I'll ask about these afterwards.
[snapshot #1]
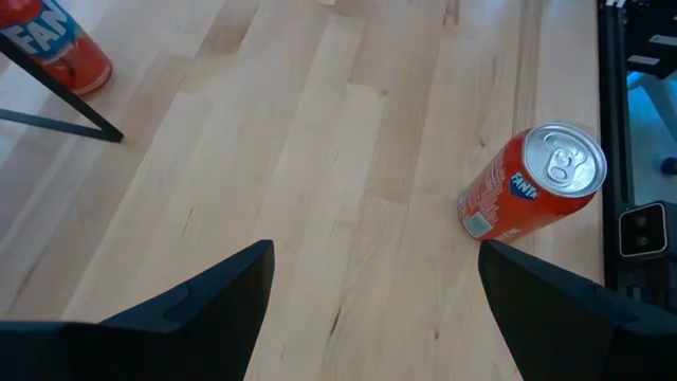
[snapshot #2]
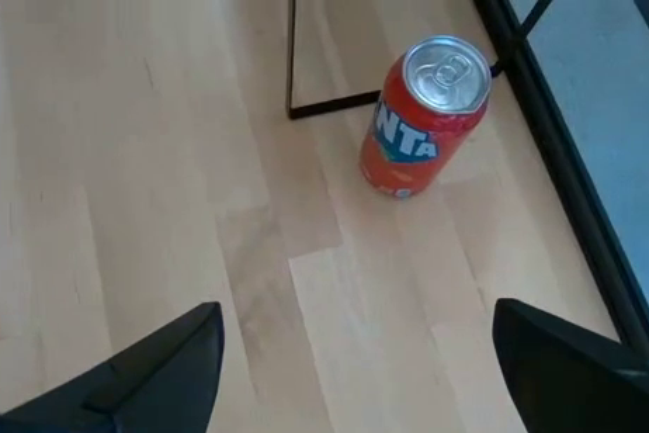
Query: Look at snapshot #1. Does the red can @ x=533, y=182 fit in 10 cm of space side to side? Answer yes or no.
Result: Yes.
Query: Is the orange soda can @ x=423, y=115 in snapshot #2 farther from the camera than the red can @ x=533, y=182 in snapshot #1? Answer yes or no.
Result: Yes.
